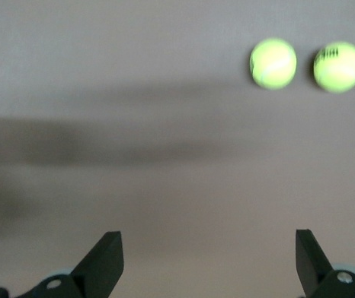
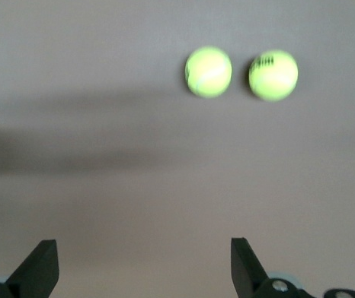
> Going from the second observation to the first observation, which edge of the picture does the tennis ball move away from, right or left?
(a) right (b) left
b
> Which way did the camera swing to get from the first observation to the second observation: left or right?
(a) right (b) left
a
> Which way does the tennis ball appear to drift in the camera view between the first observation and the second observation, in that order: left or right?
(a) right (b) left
b
